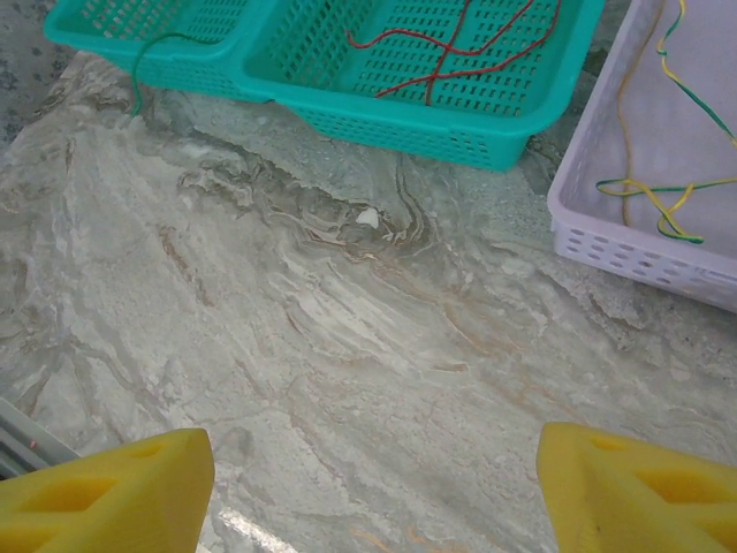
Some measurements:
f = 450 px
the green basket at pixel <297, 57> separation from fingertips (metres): 0.401
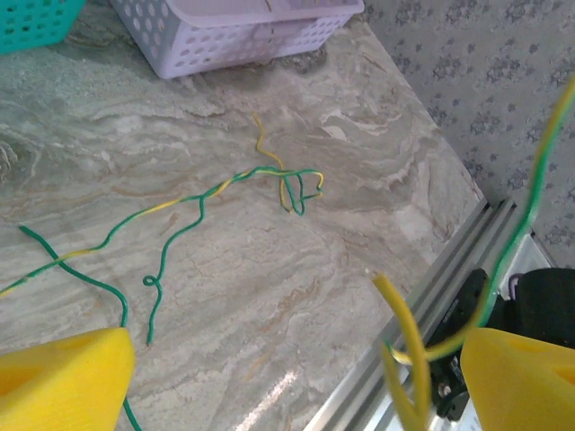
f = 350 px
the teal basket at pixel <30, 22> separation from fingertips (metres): 0.285
